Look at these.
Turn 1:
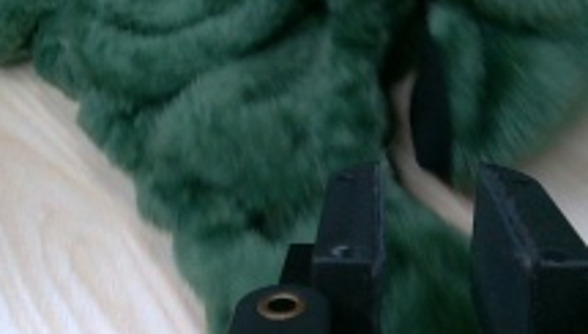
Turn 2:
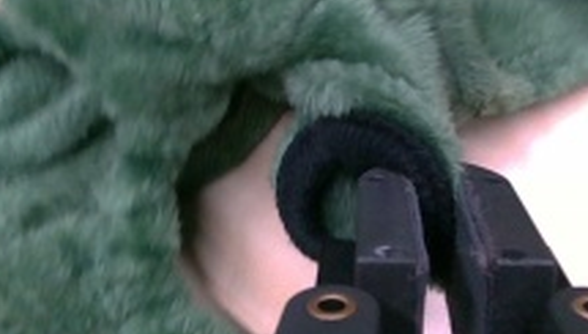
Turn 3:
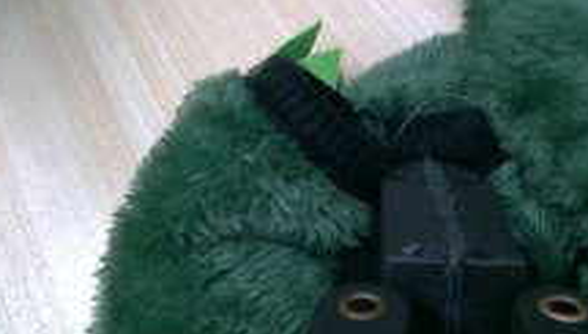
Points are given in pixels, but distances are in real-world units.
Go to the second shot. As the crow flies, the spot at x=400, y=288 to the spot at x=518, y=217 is 2 cm.
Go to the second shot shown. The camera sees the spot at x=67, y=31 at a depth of 13 cm.
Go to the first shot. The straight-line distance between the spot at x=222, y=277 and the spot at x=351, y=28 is 7 cm.
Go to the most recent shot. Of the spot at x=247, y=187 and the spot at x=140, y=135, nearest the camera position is the spot at x=247, y=187.
